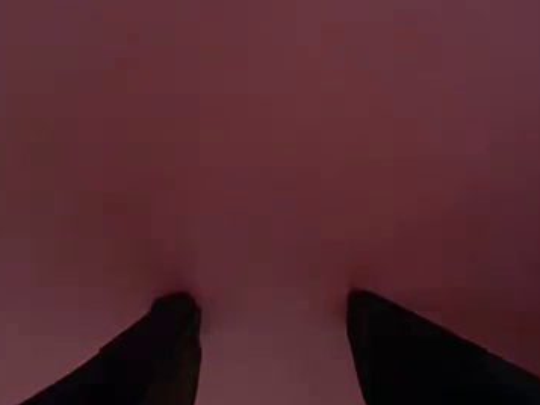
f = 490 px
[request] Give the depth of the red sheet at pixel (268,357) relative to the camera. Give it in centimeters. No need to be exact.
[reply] Roughly 11 cm.
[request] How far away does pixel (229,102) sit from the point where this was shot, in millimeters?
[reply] I'd say 94 mm.
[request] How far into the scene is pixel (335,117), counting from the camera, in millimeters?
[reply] Its depth is about 98 mm.
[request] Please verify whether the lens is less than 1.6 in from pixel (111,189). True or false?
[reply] False
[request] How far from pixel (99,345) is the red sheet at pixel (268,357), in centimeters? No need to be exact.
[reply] I'd say 4 cm.
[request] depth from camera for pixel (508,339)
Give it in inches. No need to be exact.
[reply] I'd estimate 5 in.
